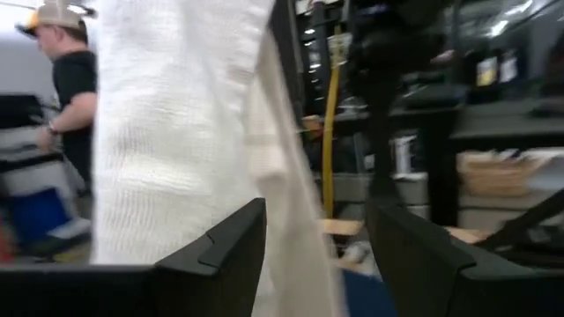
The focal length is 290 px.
- Where along the depth axis is the spot at pixel 410,18, counting from the camera, in centimeters? Leave out the unit.
= 22
- Give the depth of the spot at pixel 1,224 relative to the camera. In centimeters, please. Leave out the unit.
= 273
- how far away is the spot at pixel 293,26 from the camera in this shot
In centimeters, please. Leave out the unit.
= 327
- From this vantage point, how far off is the spot at pixel 430,30, in centimeters? Leave out the unit.
= 24
